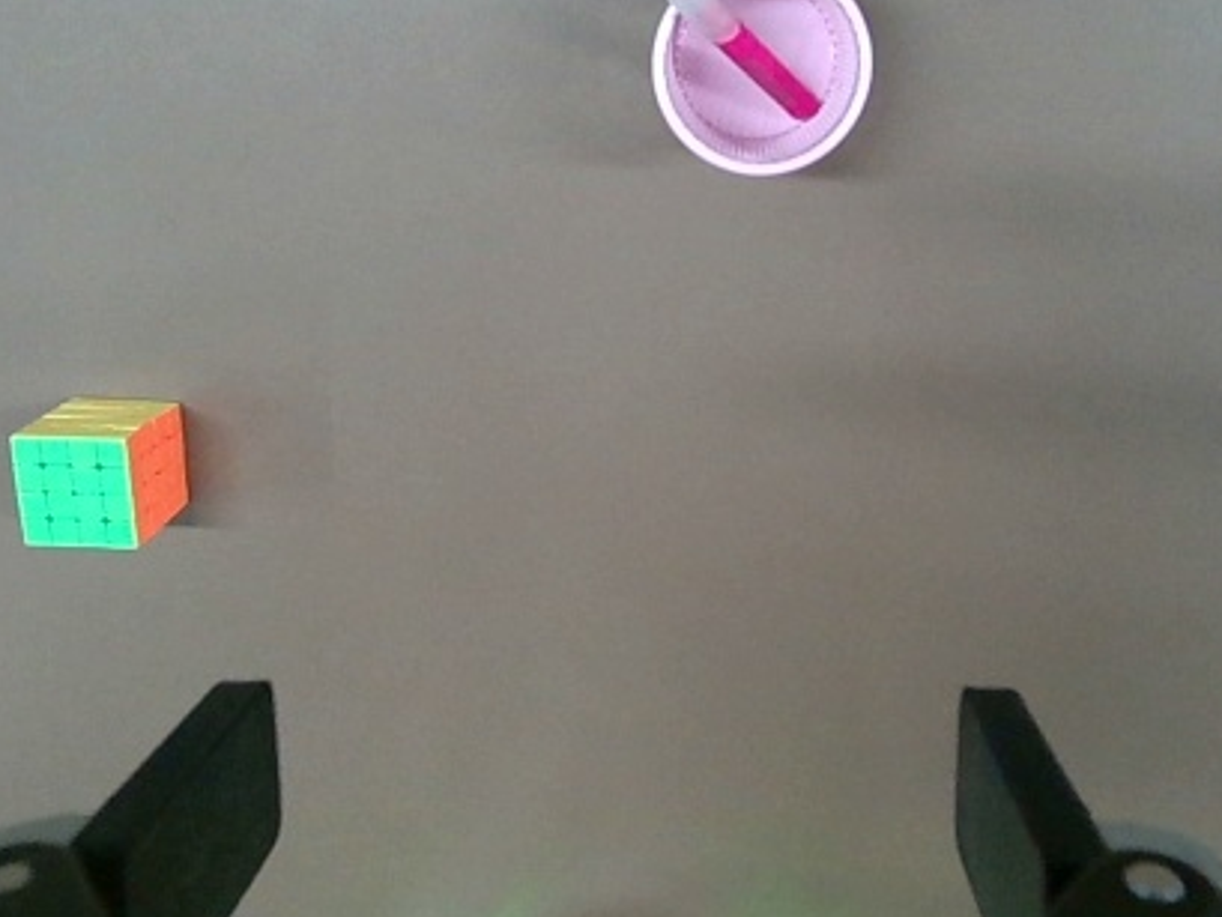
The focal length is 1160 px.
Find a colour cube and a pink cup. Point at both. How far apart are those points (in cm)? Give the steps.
Colour cube: pixel (100, 473), depth ≈ 56.6 cm
Pink cup: pixel (712, 91), depth ≈ 56.0 cm
Gap across the image ≈ 35.4 cm
Depth gap = 56.6 − 56.0 = 0.6 cm
Total distance = √(gap across the image² + depth gap²) = √(35.4² + 0.6²) = 35.4 cm
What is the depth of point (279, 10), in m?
0.565
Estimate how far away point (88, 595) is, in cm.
64.6
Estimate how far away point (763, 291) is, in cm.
59.1
